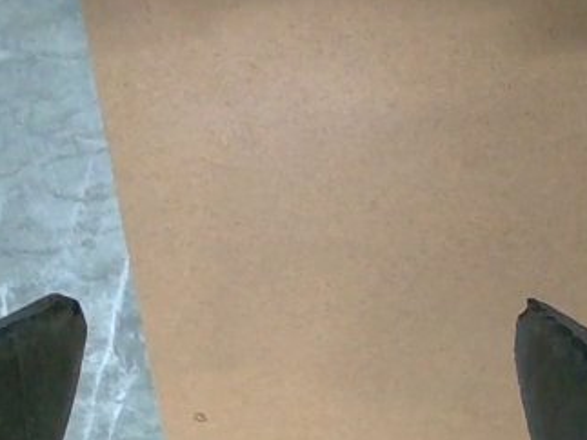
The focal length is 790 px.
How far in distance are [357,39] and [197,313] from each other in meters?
0.101

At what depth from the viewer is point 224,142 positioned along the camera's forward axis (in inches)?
8.39

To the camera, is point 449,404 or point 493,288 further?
point 449,404

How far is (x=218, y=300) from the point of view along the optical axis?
242 mm

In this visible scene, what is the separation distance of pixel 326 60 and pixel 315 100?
11 millimetres

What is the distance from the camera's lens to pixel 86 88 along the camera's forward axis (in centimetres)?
20.9

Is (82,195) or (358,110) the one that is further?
(82,195)

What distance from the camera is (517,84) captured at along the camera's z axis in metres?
0.196

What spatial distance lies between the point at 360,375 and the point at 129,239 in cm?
8.5

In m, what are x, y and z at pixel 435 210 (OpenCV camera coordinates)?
(0.040, -0.003, 0.218)

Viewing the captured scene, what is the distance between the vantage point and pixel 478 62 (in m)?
0.194

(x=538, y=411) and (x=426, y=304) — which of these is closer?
(x=538, y=411)

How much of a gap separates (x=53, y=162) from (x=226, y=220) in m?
0.051

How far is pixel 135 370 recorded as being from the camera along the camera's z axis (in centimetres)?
26.4

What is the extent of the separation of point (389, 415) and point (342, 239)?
2.85 inches

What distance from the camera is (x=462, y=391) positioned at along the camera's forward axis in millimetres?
253

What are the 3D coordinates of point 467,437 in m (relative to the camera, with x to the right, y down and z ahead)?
(0.060, 0.074, 0.264)

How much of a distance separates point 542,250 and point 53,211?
5.58 inches

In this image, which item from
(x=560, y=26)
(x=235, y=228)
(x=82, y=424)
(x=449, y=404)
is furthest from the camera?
(x=82, y=424)

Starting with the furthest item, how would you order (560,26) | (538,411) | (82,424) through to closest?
(82,424) → (560,26) → (538,411)

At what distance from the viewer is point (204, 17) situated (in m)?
0.195

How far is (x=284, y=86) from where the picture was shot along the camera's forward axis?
20.3cm

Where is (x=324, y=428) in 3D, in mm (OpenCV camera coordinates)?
(11, 71, 268)
